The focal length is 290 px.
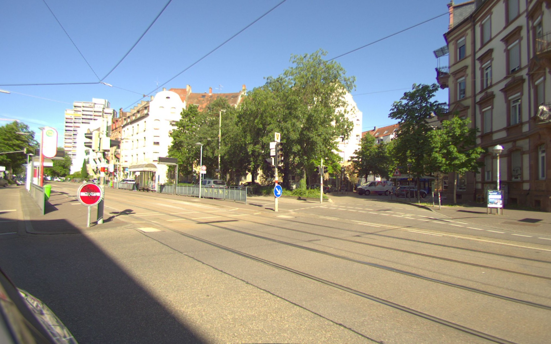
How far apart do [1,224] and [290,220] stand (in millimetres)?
10407

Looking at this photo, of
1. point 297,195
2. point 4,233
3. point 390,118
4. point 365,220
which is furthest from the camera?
point 390,118

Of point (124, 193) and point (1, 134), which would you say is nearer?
point (124, 193)

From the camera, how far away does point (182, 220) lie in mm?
11395

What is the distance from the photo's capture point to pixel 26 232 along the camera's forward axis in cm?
809

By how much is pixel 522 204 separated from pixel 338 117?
15116 mm

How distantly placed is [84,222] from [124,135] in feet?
240

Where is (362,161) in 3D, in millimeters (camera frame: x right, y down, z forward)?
(14358, -1395, 44796)

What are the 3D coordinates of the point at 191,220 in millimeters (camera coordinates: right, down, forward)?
(-3180, 1913, 11383)

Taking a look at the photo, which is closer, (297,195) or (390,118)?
(297,195)

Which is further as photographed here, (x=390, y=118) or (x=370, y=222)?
(x=390, y=118)

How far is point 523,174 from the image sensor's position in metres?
19.1

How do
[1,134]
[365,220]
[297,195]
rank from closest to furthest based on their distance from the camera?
[365,220] → [297,195] → [1,134]

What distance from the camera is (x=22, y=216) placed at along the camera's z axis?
11.6m

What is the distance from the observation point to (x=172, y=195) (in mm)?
25690

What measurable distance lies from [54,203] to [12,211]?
2.93 metres

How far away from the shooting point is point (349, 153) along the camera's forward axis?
54266 mm

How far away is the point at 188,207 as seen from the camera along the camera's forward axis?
1722 centimetres

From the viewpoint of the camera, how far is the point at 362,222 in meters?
11.5

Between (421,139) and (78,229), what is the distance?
26.6 metres

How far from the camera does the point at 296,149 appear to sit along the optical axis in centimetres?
2390

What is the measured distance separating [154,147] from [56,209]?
50.4 meters

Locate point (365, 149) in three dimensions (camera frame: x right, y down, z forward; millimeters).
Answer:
(15340, -3361, 46483)
